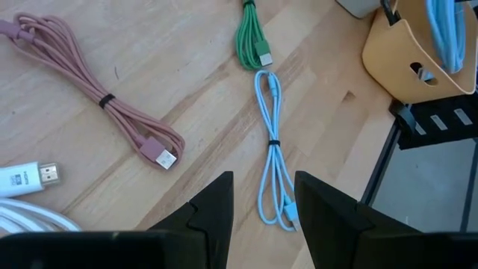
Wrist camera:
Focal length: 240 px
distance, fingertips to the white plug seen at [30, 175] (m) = 0.159
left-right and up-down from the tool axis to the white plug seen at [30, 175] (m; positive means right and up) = (-0.151, -0.024)
